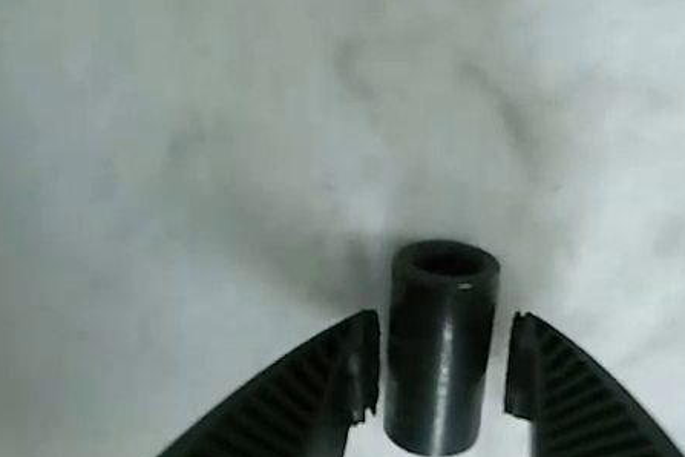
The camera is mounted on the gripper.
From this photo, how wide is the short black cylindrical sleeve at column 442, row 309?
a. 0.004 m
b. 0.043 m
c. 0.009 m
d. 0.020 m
d.
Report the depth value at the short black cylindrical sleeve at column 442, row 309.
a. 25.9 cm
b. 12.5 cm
b.
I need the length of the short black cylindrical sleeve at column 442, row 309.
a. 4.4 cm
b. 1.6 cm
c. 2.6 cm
a.
